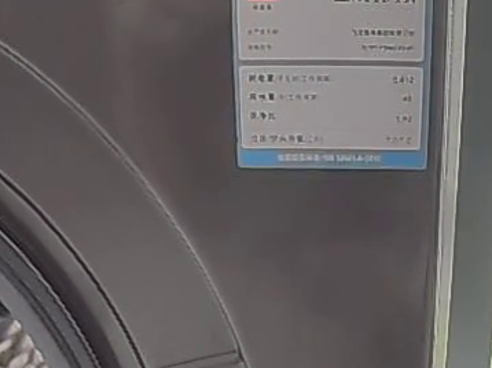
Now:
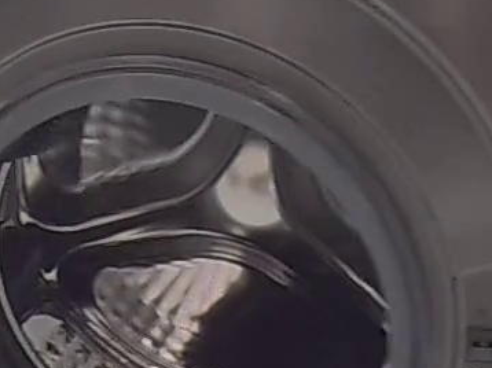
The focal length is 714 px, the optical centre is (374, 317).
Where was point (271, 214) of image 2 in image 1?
hidden
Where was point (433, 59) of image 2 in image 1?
[64, 99]
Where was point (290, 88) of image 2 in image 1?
out of view
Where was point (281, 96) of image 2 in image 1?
out of view
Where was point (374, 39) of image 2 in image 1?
out of view
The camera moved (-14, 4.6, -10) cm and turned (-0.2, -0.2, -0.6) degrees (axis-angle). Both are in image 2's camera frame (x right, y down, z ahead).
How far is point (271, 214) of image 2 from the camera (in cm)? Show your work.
Match in image 1: hidden, so can't triangulate
Depth by eye ~ 67.6 cm
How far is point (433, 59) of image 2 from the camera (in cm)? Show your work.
Match in image 1: (64, 99)
Lens distortion: too large to triangulate
Depth by eye ~ 34.1 cm
